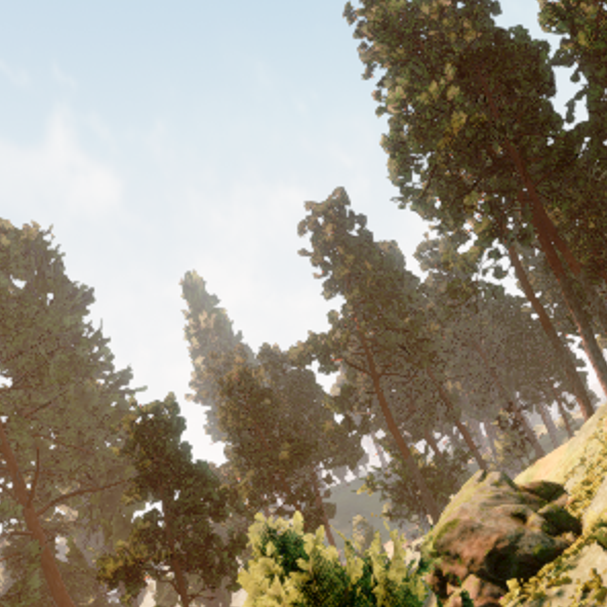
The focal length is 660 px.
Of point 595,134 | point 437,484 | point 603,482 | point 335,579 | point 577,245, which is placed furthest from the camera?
point 437,484

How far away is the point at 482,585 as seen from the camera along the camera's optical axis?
11.9 meters

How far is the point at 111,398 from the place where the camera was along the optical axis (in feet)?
249

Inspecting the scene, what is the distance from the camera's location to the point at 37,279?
286ft

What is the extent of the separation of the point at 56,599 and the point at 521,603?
198 ft

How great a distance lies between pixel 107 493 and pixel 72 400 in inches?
413

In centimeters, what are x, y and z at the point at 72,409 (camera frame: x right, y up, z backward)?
(-2348, -1137, -7578)

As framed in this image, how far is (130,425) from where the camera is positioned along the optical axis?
46.1 meters

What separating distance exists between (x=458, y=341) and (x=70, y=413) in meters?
44.1

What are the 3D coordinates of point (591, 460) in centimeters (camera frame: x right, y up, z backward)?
(1523, -825, -3205)

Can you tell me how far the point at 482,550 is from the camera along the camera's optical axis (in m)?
12.2

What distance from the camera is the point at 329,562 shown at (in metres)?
2.00

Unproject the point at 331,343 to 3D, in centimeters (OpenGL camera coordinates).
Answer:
(312, -375, -6163)

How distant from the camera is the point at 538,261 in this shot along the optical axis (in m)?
75.9

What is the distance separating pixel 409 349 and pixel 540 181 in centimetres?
2549

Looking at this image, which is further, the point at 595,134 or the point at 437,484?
the point at 437,484

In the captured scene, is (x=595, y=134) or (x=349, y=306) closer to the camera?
(x=595, y=134)

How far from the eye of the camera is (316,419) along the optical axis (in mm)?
69806

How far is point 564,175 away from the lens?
1681 inches

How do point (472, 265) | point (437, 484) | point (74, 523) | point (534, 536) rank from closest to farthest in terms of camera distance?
point (534, 536), point (472, 265), point (437, 484), point (74, 523)

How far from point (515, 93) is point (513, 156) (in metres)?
4.55

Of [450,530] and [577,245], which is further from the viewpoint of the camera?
[577,245]

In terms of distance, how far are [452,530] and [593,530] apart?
119 inches
